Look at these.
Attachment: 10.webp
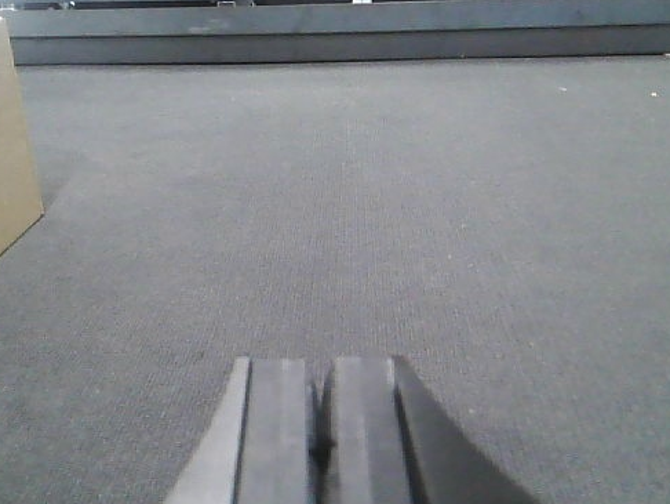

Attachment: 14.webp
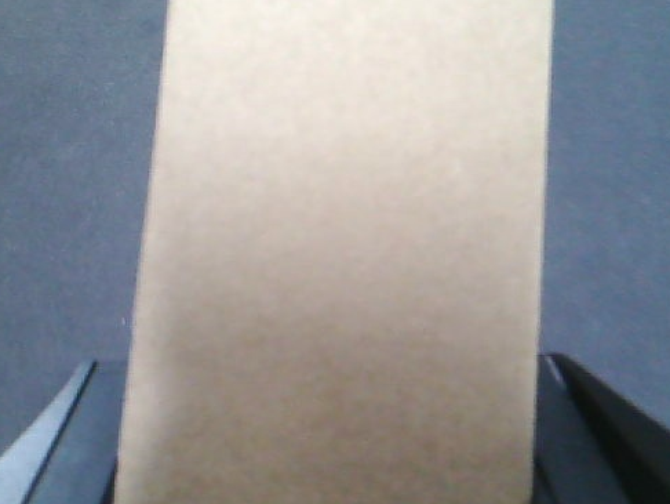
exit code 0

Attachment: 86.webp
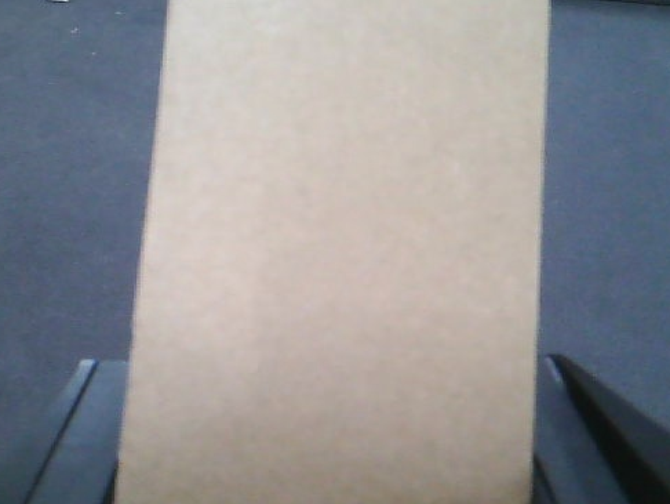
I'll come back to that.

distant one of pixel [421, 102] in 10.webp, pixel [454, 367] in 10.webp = pixel [421, 102] in 10.webp
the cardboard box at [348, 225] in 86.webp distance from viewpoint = 8.4cm
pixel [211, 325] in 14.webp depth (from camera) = 7.8cm
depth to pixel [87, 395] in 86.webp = 9.5cm
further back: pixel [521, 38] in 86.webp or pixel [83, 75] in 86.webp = pixel [83, 75] in 86.webp
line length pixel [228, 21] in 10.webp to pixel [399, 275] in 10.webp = 71.1cm
